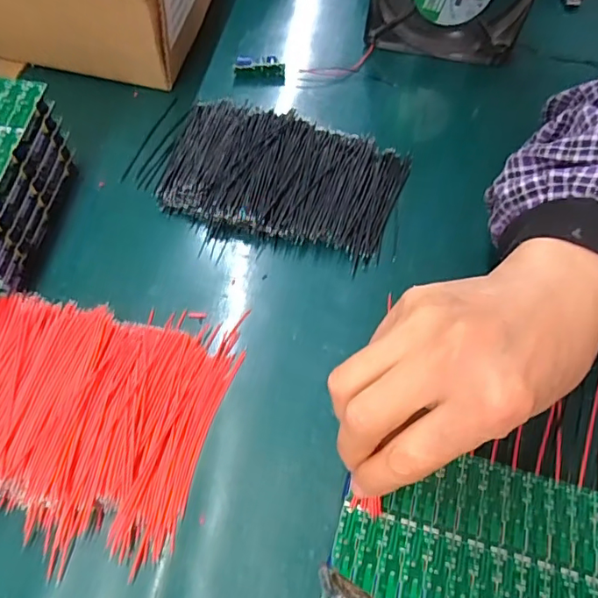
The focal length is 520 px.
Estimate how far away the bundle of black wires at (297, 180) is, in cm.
36.4
